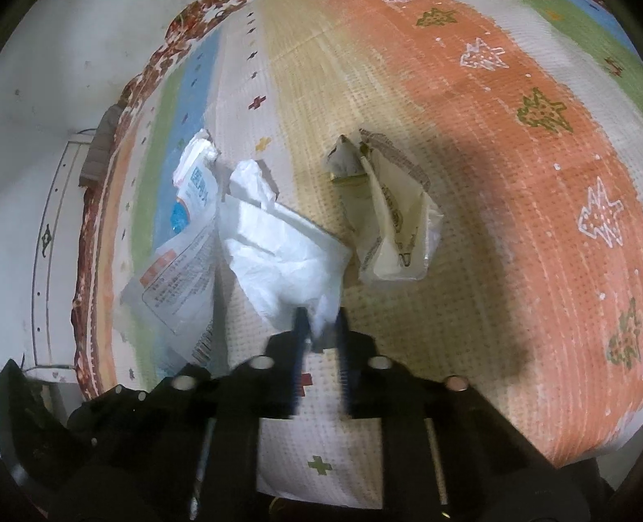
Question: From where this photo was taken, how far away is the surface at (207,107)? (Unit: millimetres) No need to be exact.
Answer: 259 mm

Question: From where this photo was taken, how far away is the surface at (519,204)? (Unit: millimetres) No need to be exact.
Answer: 92 mm

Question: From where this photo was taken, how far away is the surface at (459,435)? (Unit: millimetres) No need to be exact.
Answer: 48 mm

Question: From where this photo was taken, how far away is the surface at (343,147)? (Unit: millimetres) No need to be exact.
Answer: 110 mm

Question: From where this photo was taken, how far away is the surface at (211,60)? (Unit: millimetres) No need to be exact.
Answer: 313 mm

